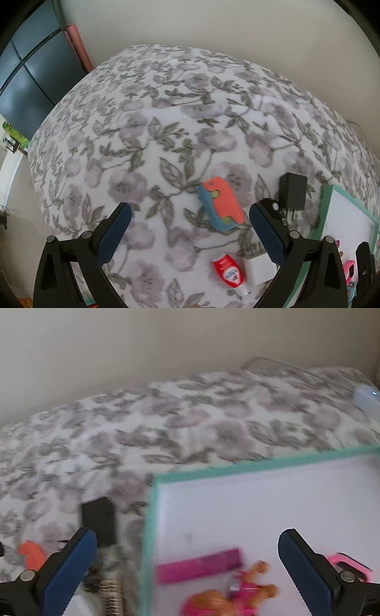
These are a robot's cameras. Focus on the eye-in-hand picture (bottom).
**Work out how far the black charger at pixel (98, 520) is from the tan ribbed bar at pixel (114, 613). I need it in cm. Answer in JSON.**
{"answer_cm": 10.4}

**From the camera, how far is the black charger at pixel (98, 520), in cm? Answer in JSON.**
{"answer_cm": 22.5}

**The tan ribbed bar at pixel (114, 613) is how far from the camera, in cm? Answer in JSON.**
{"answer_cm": 16.3}

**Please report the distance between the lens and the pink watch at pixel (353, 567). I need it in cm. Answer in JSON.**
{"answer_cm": 13.7}

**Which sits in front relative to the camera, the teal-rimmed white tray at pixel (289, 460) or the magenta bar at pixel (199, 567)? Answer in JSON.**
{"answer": "magenta bar"}

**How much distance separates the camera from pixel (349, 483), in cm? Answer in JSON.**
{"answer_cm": 21.2}

